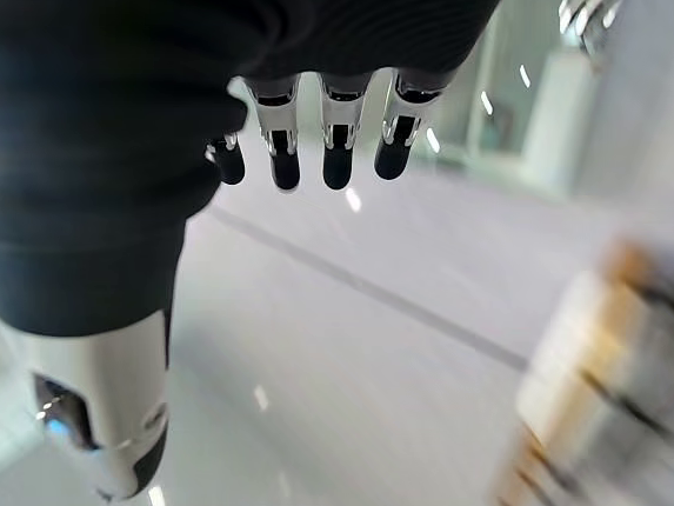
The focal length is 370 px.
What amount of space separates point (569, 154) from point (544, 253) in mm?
108

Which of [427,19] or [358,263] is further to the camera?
[358,263]

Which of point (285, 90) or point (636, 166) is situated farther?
point (636, 166)

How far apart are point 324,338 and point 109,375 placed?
2.254 feet

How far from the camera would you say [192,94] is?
6.0cm

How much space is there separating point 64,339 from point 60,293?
25mm

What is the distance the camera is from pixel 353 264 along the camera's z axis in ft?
1.989

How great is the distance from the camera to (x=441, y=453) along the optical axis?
67.9cm

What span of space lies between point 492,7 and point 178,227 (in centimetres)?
7.9

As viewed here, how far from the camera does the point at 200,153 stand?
0.066 meters

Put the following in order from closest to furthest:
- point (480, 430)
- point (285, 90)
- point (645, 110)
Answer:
point (285, 90)
point (645, 110)
point (480, 430)

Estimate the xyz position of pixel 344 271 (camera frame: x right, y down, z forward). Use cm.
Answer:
(1.1, 3.1, 62.9)

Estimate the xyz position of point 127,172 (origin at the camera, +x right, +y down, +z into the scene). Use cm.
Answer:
(-3.3, -1.3, 5.7)

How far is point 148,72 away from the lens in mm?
53

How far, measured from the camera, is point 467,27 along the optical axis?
85 mm

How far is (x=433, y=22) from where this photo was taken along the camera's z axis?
8.1 centimetres

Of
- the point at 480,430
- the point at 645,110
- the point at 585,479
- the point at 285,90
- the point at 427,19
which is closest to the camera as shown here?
the point at 427,19

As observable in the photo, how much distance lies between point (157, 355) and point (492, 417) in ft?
1.949

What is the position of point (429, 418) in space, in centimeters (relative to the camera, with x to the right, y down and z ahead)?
(16.1, 29.0, 65.4)

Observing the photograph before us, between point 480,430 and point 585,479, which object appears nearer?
point 585,479

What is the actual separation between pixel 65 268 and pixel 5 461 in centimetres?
190.3

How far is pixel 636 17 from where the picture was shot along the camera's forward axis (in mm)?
299

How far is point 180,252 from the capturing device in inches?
3.01
